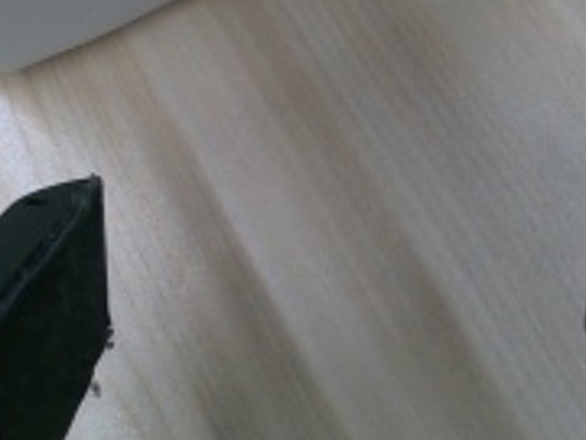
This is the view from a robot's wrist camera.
### Can you tell how far the point at x=148, y=40 is from the camera?
14.6cm

### If I'm looking through this camera, how far away is the point at x=382, y=83?
14.4cm

### Is the distance from the camera to the point at x=564, y=193 greater than the distance to the point at x=63, y=213?
Yes

### camera to the point at x=245, y=418 distance pls
13.2cm

### Depth of the point at x=519, y=210 from the viewer?
13.9cm

### What's the camera depth reading for the point at x=125, y=252?
13.8cm

